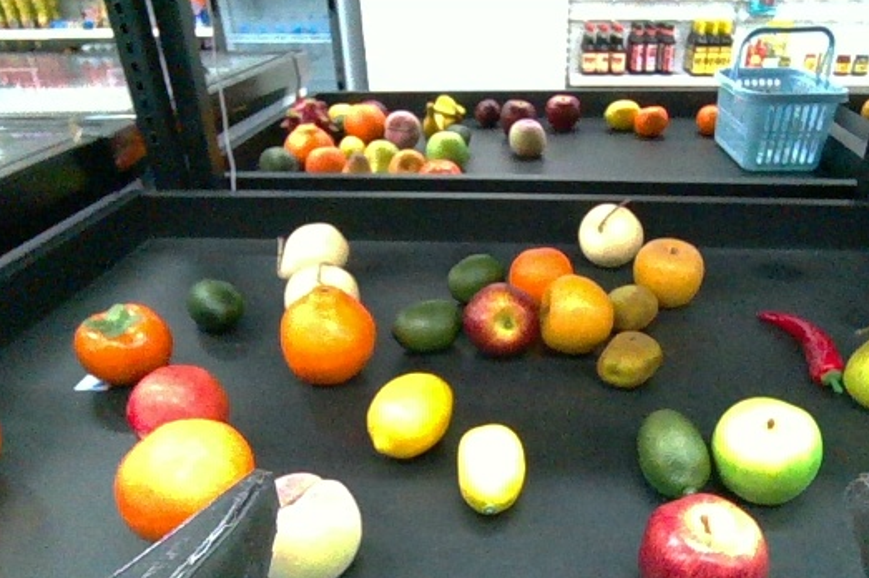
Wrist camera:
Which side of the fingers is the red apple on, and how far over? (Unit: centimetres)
11.7 centimeters to the right
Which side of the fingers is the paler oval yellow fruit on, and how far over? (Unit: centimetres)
1.9 centimeters to the left
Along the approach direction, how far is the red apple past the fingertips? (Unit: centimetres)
approximately 21.8 centimeters
